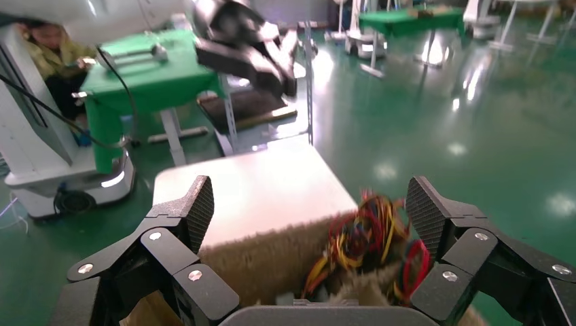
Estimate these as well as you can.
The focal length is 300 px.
Report the depth value at the spot at pixel (82, 212). Use m. 1.83 metres.
what depth is the spot at pixel (332, 113) at
Use m. 2.87 metres.
If you measured straight from the spot at pixel (332, 113) to the spot at pixel (437, 115) with a ruler, what would you get? Use m. 0.97 metres.
